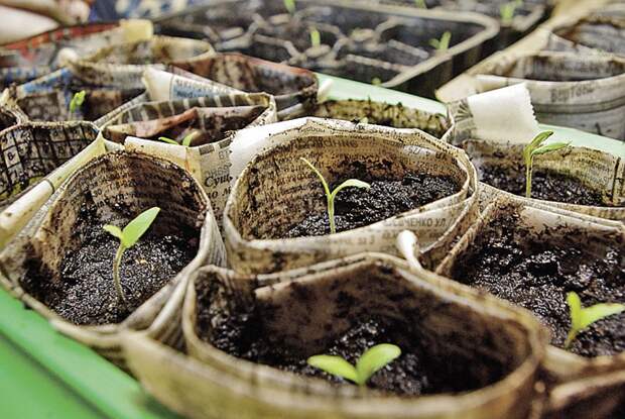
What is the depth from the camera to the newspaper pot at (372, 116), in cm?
29.2
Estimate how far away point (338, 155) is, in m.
0.233
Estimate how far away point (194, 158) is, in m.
0.274
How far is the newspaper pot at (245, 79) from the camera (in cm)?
34.5
